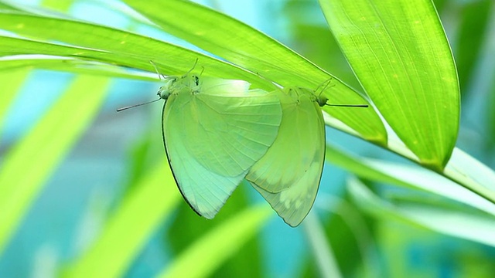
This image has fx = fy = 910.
> What's the minimum gripper opening that fits around the butterfly pair? Answer in millimeters. Roughly is fine.
It measures about 44 mm.
> Distance of the butterfly pair from the lens? Answer in millimeters. Roughly is fine.
236 mm, roughly.
